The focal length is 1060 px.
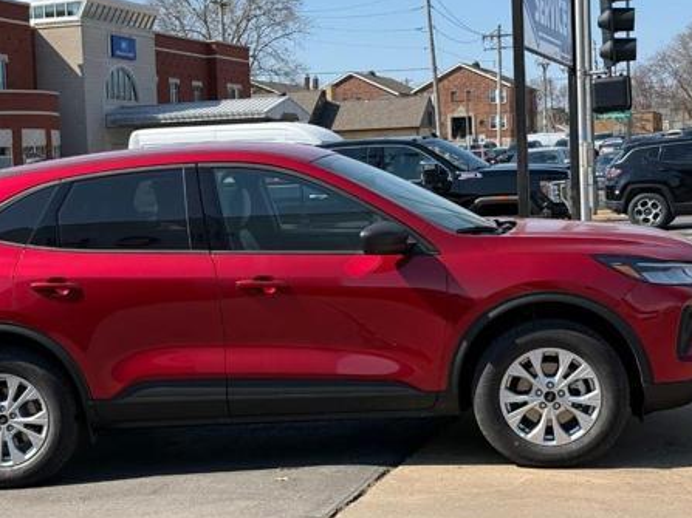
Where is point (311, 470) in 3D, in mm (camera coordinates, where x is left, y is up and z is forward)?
(184, -1146, 5735)

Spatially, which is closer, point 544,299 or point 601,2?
point 544,299

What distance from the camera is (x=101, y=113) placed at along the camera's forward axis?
54.1 m

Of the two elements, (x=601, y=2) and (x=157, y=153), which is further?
(x=601, y=2)

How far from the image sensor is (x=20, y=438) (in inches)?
225

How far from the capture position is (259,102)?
186 ft

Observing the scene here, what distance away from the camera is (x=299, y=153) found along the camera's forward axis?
19.2 ft

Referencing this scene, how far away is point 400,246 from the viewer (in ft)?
17.6

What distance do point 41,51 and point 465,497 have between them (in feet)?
170

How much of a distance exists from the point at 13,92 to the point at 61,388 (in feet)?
144

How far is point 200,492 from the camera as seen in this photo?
5.49 m

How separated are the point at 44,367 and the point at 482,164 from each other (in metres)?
12.8

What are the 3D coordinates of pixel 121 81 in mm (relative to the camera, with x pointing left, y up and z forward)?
(12060, 9566, 56780)

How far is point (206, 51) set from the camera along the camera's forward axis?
67.6m

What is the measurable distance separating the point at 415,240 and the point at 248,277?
88 cm

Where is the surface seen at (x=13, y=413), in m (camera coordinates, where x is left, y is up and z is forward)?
(1.79, -0.83, 5.67)

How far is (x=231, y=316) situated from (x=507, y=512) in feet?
5.55

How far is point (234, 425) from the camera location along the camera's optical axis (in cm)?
631

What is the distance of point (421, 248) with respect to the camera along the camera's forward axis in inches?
215

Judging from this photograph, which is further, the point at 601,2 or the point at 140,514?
the point at 601,2

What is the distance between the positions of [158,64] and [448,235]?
192 ft
